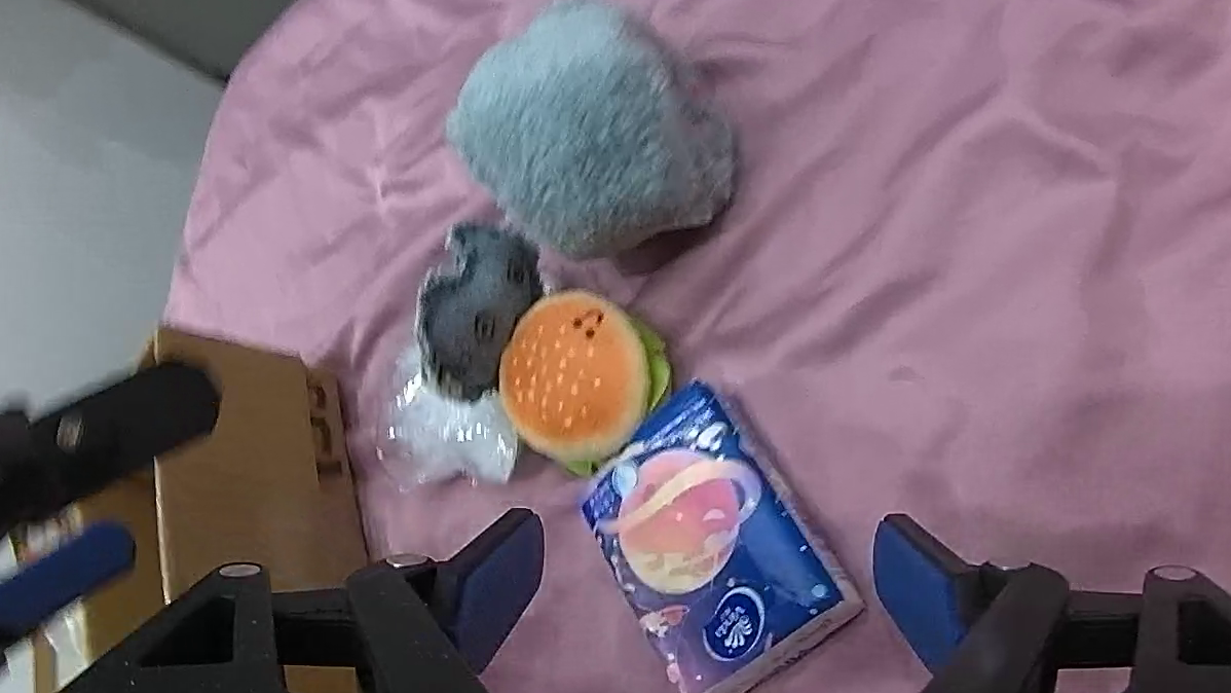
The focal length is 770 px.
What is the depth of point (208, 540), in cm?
22.9
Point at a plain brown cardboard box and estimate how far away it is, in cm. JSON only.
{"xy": [268, 489], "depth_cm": 26.2}
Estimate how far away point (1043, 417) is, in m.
0.170
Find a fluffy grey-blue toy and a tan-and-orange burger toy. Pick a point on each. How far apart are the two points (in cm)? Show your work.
Fluffy grey-blue toy: at (576, 118), depth ≈ 19.7 cm
Tan-and-orange burger toy: at (582, 373), depth ≈ 21.7 cm
Difference across the image ≈ 6.8 cm
Depth difference = 21.7 − 19.7 = 2.0 cm
Total distance = √(difference across the image² + depth difference²) = √(6.8² + 2.0²) = 7.1 cm
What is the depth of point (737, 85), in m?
0.249
